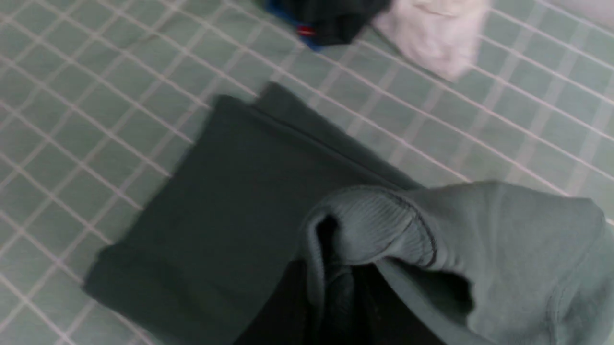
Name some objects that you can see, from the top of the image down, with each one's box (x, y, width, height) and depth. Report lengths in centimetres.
1. white cloth: [372, 0, 118, 81], 43.7 cm
2. black cloth: [84, 84, 336, 261], 35.9 cm

